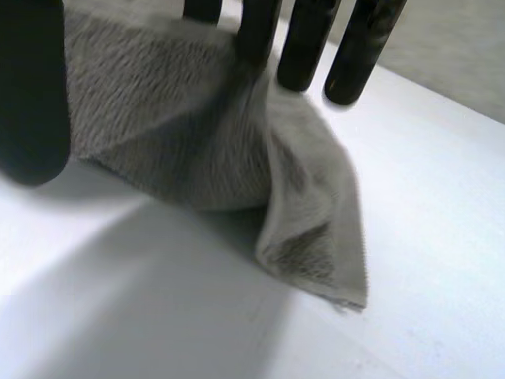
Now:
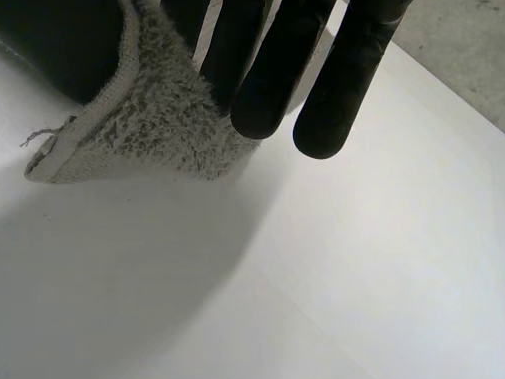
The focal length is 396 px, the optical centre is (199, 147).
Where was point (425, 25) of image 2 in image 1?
[495, 84]
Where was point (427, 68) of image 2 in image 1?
out of view
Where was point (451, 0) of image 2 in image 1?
out of view
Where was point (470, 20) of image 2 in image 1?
out of view
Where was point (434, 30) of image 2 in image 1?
out of view
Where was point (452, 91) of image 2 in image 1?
out of view
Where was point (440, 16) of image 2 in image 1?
out of view
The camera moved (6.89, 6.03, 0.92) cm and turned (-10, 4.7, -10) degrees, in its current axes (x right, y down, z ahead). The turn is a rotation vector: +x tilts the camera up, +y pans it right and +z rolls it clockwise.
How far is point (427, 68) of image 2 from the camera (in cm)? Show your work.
In image 1: out of view, so can't triangulate
Estimated depth ≈ 59.0 cm
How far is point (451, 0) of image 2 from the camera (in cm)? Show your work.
In image 1: out of view, so can't triangulate
Estimated depth ≈ 54.4 cm
